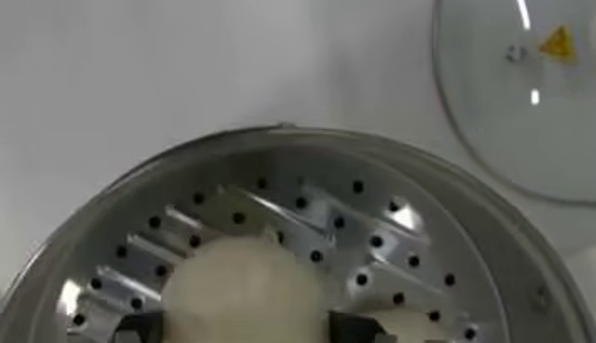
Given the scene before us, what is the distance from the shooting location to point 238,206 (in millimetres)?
299

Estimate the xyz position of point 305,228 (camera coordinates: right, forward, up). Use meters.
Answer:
(0.003, 0.307, -0.031)

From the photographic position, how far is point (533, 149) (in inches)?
19.97

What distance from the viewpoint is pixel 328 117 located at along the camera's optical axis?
469mm

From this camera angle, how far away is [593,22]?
0.490m

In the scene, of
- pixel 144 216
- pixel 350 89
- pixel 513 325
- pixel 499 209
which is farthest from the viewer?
pixel 350 89

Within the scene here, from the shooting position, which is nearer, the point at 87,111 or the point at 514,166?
the point at 87,111

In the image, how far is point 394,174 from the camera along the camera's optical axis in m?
0.312

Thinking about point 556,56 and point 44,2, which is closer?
point 44,2

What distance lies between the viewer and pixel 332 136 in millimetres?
234

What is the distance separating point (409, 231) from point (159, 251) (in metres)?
0.138

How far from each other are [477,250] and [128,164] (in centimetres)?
26.4

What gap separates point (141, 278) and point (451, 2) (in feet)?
1.144

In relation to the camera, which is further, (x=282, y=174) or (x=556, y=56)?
(x=556, y=56)

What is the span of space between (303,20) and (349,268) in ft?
0.761

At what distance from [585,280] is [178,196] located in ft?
1.335

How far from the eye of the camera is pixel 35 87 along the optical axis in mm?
414

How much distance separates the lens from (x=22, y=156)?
0.413 meters

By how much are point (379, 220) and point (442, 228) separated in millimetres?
35

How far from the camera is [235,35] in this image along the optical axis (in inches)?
17.70

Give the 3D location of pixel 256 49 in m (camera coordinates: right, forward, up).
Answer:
(-0.035, 0.454, 0.098)

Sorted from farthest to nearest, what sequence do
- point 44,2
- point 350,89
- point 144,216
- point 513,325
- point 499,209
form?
point 350,89 > point 44,2 > point 513,325 > point 144,216 > point 499,209

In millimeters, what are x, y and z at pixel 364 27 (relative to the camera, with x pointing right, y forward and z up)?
(52, 474, 118)
